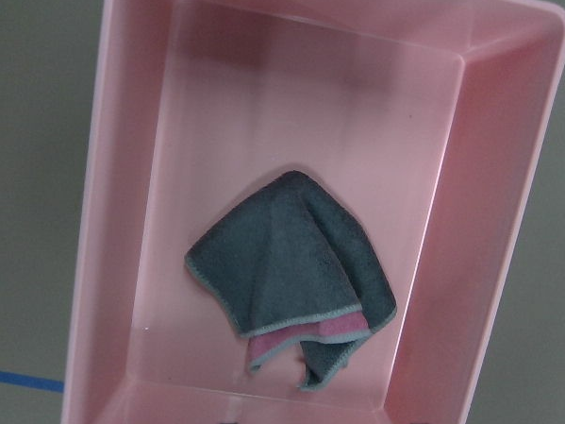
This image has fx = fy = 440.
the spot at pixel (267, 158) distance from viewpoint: 33.7 centimetres.
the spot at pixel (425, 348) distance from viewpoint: 33.1 centimetres.
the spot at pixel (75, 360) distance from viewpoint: 25.1 centimetres.
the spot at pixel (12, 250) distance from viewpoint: 34.3 centimetres.
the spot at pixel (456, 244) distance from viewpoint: 31.3 centimetres.
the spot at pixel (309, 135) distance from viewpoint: 33.6 centimetres.
